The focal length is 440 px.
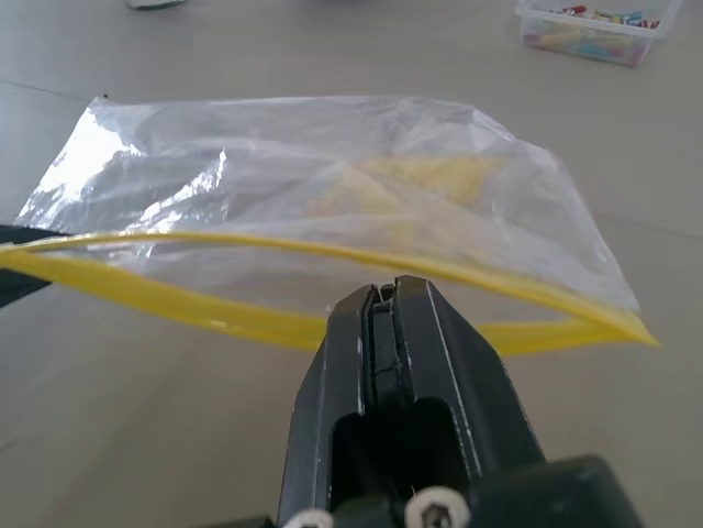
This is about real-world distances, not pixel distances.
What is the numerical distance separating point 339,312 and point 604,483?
4.7 cm

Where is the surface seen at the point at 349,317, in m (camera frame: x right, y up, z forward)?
(0.001, -0.010, 0.077)

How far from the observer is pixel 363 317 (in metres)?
0.077

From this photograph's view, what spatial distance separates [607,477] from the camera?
0.047 meters

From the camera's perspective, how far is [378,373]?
0.224 feet

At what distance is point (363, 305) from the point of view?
0.081m

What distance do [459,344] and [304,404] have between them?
0.025m

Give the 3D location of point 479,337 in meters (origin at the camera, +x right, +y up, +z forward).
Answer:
(0.022, -0.012, 0.071)

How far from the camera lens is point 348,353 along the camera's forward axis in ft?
0.228

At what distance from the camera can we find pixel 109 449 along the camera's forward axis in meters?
0.130

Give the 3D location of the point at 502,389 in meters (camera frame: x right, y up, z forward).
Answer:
(0.022, -0.018, 0.062)

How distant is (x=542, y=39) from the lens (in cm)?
35.6

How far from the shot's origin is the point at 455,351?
0.215 ft

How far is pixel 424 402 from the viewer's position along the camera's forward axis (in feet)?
0.197

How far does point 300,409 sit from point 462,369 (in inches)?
0.98

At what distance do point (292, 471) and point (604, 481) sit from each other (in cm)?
3.8

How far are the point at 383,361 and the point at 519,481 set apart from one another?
0.026 meters
